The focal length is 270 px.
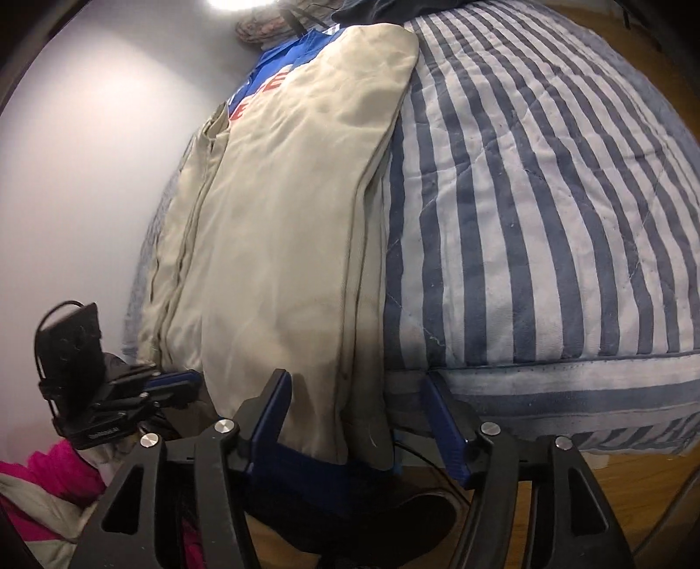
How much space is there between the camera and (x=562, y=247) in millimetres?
87

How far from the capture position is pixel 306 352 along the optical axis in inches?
5.22

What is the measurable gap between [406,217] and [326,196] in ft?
0.16

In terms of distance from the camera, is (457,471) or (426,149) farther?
(426,149)

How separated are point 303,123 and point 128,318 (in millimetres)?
609

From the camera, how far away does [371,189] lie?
5.86 inches

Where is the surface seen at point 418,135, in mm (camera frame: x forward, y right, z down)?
(149, 46, -107)

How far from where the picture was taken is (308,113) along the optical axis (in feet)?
0.64

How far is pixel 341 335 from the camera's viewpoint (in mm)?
125

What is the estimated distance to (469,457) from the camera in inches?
2.54

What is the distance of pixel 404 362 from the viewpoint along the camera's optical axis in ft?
0.40

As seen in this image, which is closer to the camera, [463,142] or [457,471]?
[457,471]

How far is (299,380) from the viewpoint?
13.4 centimetres

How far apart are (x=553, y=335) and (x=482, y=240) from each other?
0.05m

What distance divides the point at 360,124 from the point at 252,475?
203 millimetres

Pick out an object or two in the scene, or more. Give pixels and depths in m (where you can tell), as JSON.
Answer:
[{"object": "blue-and-white striped quilt", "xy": [546, 197], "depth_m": 0.095}, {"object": "white wall", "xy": [88, 153]}]

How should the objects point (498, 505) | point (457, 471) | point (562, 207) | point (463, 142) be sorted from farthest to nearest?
point (463, 142) → point (562, 207) → point (457, 471) → point (498, 505)

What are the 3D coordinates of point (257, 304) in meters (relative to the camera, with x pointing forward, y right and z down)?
(0.161, -0.056, 0.003)
